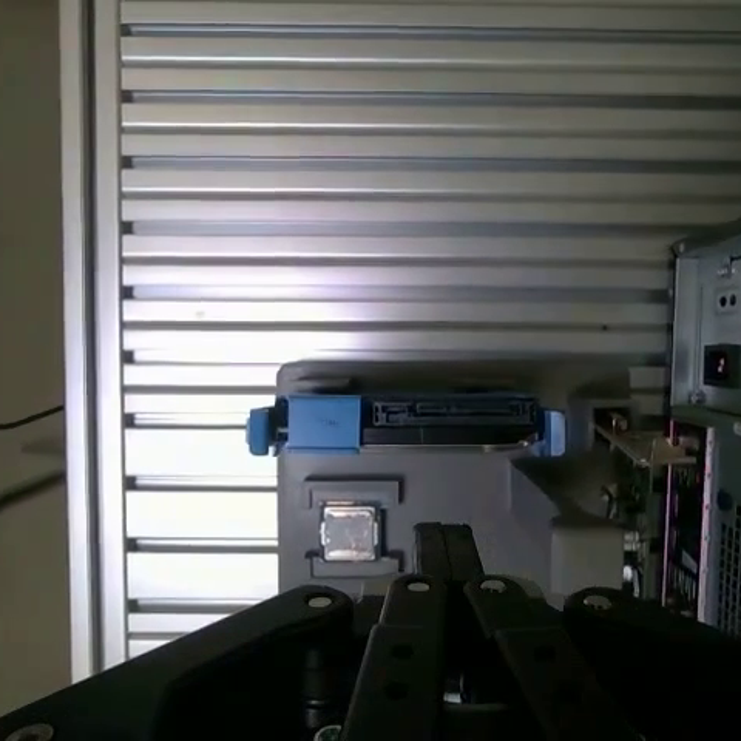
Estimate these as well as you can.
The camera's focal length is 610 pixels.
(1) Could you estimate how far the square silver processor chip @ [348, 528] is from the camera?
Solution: Somewhere near 36 centimeters.
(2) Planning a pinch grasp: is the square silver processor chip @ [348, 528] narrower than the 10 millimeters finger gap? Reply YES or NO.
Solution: NO
